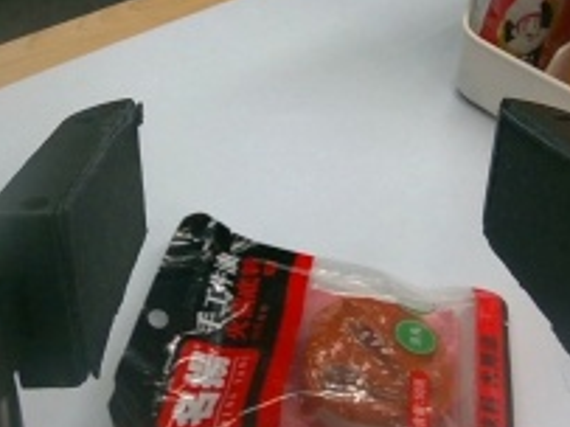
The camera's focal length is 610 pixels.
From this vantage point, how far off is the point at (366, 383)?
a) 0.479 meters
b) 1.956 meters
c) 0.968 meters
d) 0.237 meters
d
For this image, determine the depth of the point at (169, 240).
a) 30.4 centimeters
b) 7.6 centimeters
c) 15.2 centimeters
a
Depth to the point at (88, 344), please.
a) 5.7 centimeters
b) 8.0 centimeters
b
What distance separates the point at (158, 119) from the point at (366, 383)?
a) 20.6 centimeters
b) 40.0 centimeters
a
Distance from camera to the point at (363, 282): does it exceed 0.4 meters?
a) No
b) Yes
a
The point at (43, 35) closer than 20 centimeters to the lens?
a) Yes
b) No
b
